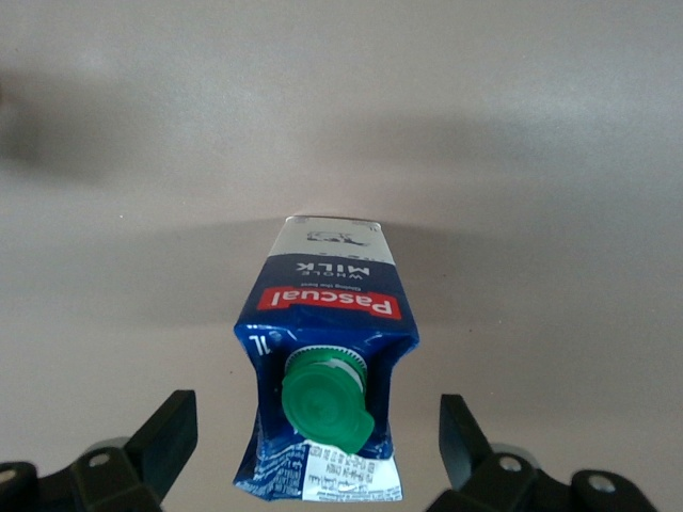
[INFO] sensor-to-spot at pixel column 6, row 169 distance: 312 mm.
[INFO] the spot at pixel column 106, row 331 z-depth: 356 mm.
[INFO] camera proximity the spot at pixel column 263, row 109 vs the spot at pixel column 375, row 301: The spot at pixel column 375, row 301.
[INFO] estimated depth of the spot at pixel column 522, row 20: 289 mm.
